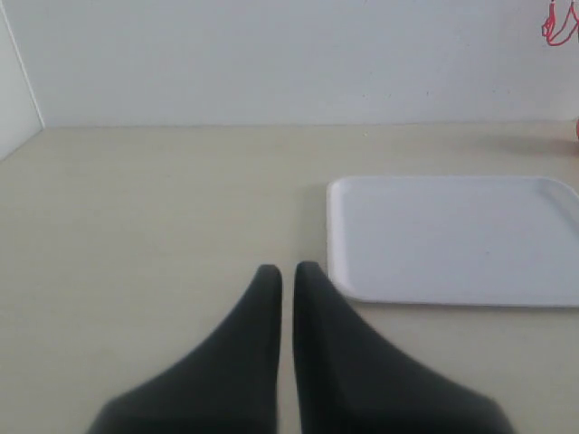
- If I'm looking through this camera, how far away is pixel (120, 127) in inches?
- 28.2 inches.
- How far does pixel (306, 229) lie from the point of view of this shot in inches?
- 18.0 inches.
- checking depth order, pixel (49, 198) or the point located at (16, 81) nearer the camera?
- Pixel (49, 198).
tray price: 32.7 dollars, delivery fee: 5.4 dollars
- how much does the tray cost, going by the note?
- the tray costs 32.7 dollars.
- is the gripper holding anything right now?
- no, it's empty.
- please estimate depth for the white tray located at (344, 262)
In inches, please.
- 16.0 inches.
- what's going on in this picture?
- a dark two-fingered gripper points toward a pale tabletop with a shallow white tray on the right and a white wall behind, plus a bit of something red at the right edge.
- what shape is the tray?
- it's a rectangle with rounded corners.
